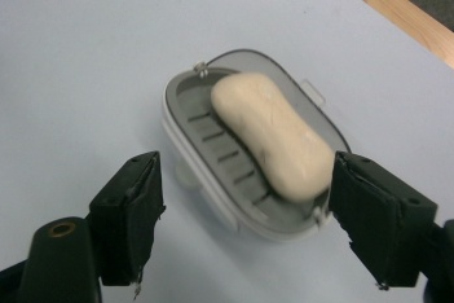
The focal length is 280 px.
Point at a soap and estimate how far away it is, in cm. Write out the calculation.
Location: (292, 154)
Edges: (232, 75), (320, 192)
Size in the image = sqrt((320 - 232)^2 + (192 - 75)^2) = 146 px
True size: about 9.5 cm
Depth = focal length * true size / size in the image = 280 * 9.5 / 146 = 18.2 cm
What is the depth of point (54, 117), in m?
0.229
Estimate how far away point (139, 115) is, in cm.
23.0
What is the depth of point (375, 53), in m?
0.255
